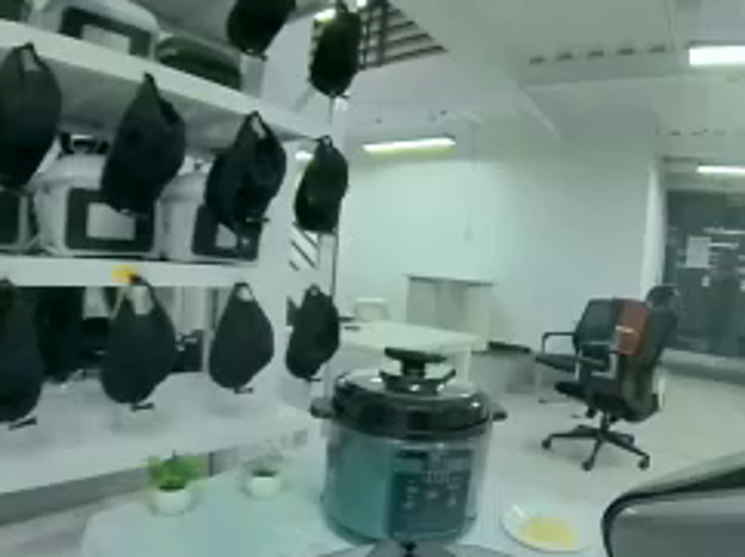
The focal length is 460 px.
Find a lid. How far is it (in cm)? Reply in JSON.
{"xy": [395, 404], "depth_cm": 61.8}
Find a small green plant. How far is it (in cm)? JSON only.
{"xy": [170, 475], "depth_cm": 64.6}
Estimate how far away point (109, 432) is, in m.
0.977
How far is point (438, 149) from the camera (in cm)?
509.8
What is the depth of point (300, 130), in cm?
119.1
